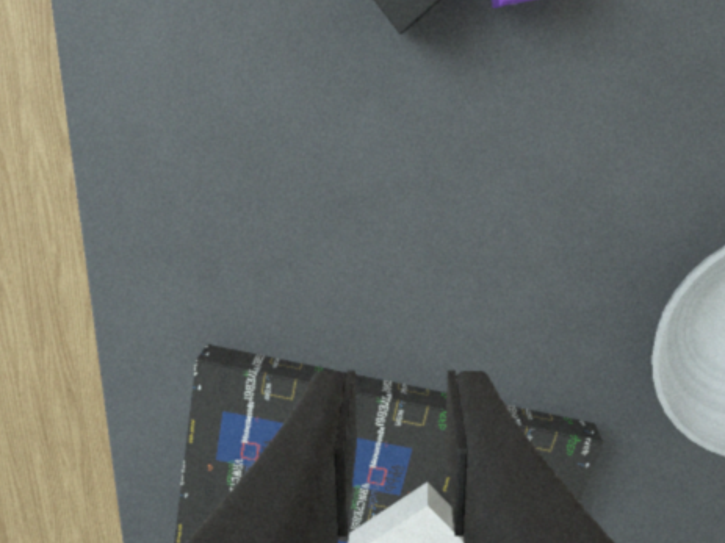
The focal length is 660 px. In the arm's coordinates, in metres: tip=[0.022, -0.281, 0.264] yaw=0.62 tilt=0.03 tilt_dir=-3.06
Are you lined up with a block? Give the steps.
Block: pixel (404, 540)
Spot straight below the gripper: (413, 180)
Gap right in the picture: about -0.003 m
Gap up in the picture: about -0.194 m
Picture right, in the arm's axes = (cos(yaw), sin(yaw)) = (cos(0.62), sin(0.62)) = (0.814, 0.581)
Picture up, in the arm's axes = (-sin(yaw), cos(yaw)) = (-0.581, 0.814)
Move = gap right * picture right + gap up * picture up = -0.003 * (0.814, 0.581) + (-0.194) * (-0.581, 0.814) = (0.110, -0.160) m
Goal = tip + move = (0.022, -0.281) + (0.110, -0.160) = (0.132, -0.441) m
Length of the move = sqrt(0.110^2 + (-0.160)^2) = 0.194 m
Lined up (within 0.02 m)? 0.194 >= 0.02, so no
